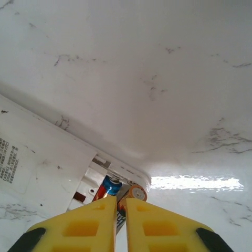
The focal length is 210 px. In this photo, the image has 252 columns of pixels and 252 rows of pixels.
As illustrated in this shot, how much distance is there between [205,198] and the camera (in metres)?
0.115

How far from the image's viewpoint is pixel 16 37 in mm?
111

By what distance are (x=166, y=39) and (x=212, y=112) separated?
0.136ft

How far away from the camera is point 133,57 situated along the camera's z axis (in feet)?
0.335

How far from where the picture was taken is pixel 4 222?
6.04 inches

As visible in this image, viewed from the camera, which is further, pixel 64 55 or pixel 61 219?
pixel 64 55

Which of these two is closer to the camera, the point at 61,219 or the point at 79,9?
the point at 61,219

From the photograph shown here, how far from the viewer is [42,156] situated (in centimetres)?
10.9

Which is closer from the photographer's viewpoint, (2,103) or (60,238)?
(60,238)

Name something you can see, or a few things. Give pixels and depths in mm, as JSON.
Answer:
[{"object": "remote control", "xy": [31, 152], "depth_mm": 110}, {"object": "batteries", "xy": [111, 186], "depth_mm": 111}]

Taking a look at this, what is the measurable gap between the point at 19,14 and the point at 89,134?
2.90 inches

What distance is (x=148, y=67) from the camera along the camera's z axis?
0.102 m

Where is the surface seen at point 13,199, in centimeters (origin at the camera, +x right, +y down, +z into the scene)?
(-8.1, 5.3, 14.5)

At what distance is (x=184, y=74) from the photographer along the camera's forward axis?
0.100 meters

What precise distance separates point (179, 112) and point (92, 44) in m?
0.055

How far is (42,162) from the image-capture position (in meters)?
0.110

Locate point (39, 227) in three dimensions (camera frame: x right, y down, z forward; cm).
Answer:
(-2.7, 3.1, 6.3)

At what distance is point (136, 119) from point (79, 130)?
0.034m
